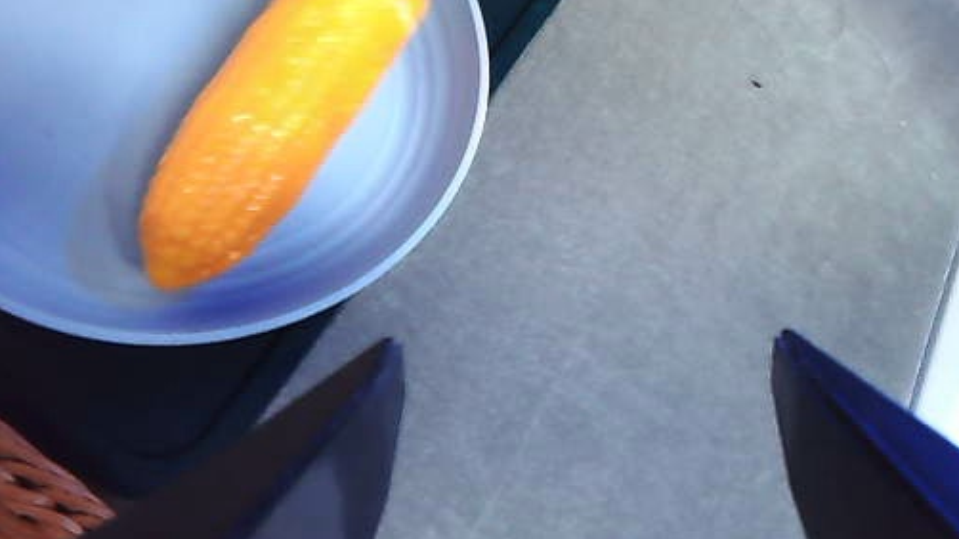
Prompt: Considering only up and down in the image, which one takes the gripper away from the brown wicker basket at [14, 515]?
Response: up

Prompt: In the camera view, which horizontal direction from the brown wicker basket at [14, 515] is the gripper in?
Response: right

Prompt: Up or down in the image: which way must the brown wicker basket at [14, 515] move to reach the orange-yellow corn?
Response: up

